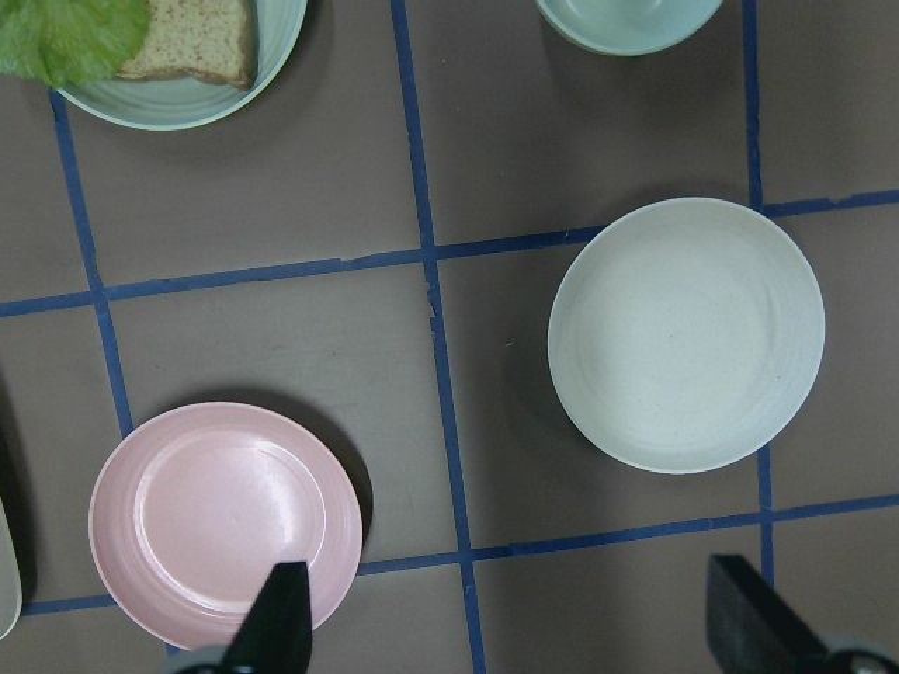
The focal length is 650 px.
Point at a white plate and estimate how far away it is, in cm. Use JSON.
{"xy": [688, 315], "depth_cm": 48.6}
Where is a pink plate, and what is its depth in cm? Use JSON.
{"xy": [217, 492], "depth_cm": 50.2}
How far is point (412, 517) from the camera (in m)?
0.52
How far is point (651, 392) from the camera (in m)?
0.49
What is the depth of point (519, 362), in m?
0.50
